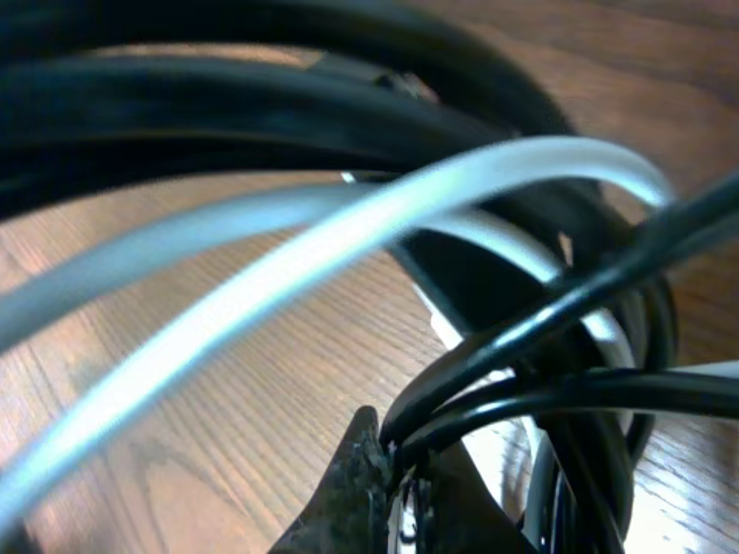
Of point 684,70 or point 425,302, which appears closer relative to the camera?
point 684,70

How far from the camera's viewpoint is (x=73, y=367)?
0.361 metres

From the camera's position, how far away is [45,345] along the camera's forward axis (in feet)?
1.313

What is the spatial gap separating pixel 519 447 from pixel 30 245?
0.449m

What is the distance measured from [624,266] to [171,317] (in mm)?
246

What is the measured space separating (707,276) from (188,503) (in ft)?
0.819

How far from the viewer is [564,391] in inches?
3.34

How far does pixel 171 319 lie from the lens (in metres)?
0.271

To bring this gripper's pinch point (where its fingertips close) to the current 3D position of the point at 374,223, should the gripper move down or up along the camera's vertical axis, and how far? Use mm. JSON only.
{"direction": "up", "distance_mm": 40}

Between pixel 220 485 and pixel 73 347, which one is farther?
pixel 73 347

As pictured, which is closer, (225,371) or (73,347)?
(225,371)

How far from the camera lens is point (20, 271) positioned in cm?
44.7

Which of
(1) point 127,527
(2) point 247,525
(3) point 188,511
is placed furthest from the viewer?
(1) point 127,527

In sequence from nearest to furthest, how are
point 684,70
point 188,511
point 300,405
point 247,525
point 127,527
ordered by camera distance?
point 684,70 → point 300,405 → point 247,525 → point 188,511 → point 127,527

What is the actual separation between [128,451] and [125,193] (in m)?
0.156

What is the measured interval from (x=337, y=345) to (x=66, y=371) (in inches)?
11.00

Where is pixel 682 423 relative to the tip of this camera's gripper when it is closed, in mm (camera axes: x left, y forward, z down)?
(-70, 18, 0)

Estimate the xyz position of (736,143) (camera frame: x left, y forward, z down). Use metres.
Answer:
(-0.082, 0.108, -0.030)

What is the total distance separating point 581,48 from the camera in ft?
0.430

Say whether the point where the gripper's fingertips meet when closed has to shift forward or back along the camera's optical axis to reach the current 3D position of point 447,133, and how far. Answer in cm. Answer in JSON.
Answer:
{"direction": "back", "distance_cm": 3.3}

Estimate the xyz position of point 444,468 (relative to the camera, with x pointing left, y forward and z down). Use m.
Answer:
(-0.011, 0.071, 0.027)

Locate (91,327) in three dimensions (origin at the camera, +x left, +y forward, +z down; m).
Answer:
(0.187, 0.342, 0.034)

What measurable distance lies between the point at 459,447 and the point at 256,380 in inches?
6.18

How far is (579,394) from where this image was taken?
84mm

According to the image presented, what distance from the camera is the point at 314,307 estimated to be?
19.7 cm

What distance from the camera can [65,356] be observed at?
0.373m

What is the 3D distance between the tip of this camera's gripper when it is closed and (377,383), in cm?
8.0
